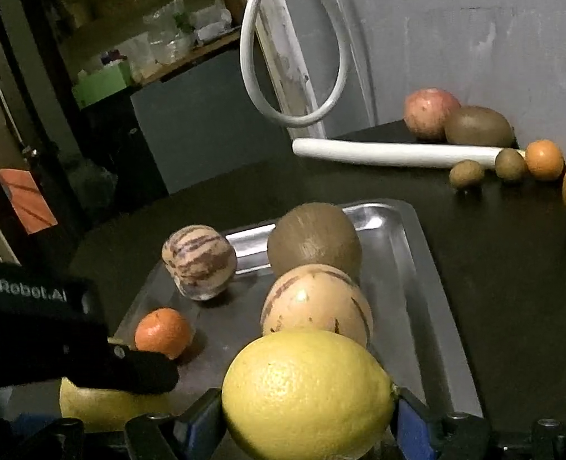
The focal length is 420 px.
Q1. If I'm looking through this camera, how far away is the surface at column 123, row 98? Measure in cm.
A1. about 184.1 centimeters

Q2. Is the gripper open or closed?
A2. The gripper is closed around an object.

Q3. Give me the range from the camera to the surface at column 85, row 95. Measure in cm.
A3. about 174.1 centimeters

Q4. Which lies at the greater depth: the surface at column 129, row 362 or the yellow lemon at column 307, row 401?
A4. the surface at column 129, row 362

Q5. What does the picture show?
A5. A gripper holds a yellow fruit over a metal tray with other round, fruit-like objects, on a dark table with more of them and a white tube behind.

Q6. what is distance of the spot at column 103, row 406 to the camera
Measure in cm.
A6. about 15.0 centimeters

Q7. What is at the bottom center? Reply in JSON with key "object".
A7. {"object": "yellow fruit"}

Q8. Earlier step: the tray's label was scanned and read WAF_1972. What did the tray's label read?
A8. The tray's label read WAF_1972.

